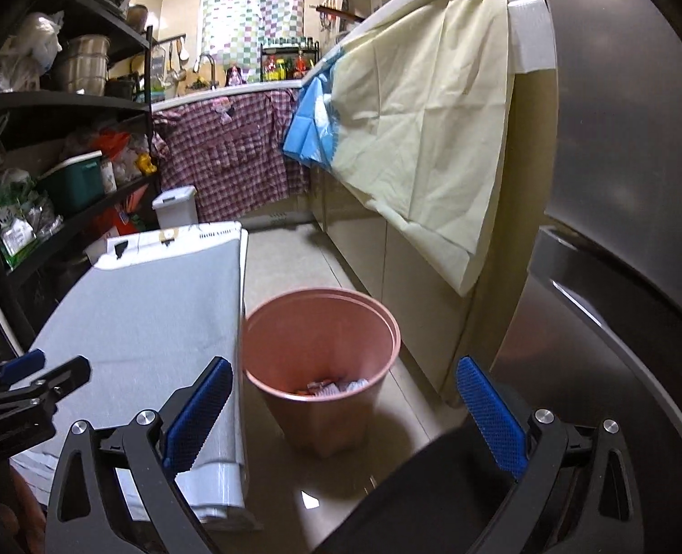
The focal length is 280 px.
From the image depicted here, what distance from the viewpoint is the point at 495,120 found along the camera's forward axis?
0.661ft

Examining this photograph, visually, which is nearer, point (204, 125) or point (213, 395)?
point (213, 395)

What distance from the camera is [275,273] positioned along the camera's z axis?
1.130 meters

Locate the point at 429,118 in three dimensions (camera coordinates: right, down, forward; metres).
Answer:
(0.109, -0.196, 0.290)

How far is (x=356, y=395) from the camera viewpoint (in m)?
0.315

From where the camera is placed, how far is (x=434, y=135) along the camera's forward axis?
0.948 ft

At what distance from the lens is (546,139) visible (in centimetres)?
19.7

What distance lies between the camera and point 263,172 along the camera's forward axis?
1.339 metres

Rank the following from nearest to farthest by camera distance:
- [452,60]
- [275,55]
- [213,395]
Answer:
[213,395], [452,60], [275,55]

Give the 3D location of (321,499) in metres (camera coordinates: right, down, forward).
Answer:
(-0.037, 0.411, 0.393)

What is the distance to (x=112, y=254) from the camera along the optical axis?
0.583 meters

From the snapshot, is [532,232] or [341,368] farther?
[341,368]

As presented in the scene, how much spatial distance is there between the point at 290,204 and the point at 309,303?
1116 millimetres

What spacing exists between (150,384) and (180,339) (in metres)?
0.084

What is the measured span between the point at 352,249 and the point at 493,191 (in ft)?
2.232

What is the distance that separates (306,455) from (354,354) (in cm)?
23.4

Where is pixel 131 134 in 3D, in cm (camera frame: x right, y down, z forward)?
(-107.3, -74.0, 97.8)

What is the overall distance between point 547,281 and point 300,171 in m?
1.364

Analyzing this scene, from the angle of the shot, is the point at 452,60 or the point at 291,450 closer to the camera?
the point at 452,60

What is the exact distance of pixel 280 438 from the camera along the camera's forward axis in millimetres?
500

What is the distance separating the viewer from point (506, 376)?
0.210 metres

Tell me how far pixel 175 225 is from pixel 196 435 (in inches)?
51.76

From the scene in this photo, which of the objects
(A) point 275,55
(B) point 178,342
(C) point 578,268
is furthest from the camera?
(A) point 275,55
